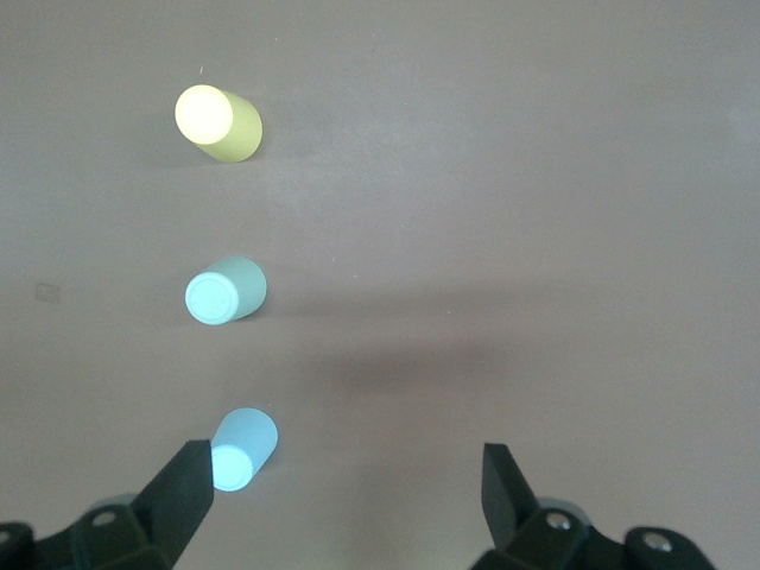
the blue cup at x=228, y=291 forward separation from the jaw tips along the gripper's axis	31.6 centimeters
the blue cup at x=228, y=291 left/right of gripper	left
